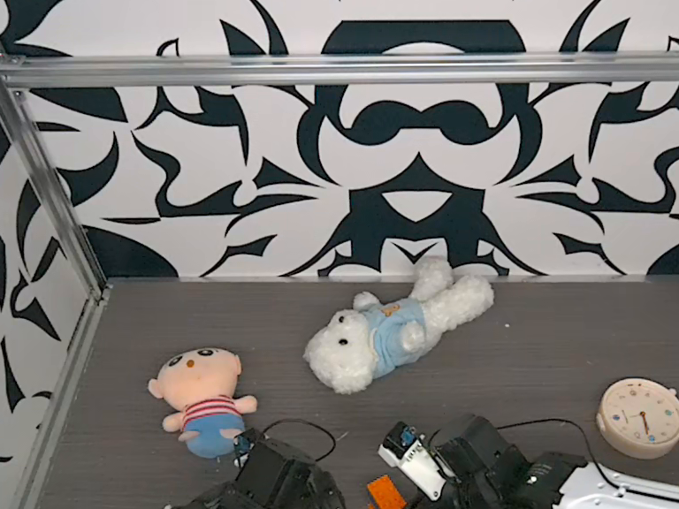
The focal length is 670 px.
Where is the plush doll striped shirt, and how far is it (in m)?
(202, 383), 0.982 m
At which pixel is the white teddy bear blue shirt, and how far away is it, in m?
(354, 345), 1.026 m
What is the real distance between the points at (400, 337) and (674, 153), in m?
0.54
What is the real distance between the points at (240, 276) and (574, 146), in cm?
62.4
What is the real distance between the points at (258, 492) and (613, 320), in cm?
82.8
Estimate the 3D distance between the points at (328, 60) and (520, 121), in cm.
30.8
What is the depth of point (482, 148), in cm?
106.7
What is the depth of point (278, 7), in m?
0.90
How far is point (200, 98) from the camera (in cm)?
100.0
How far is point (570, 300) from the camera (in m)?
1.23
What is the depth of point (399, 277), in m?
1.25
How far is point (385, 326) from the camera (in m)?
1.03
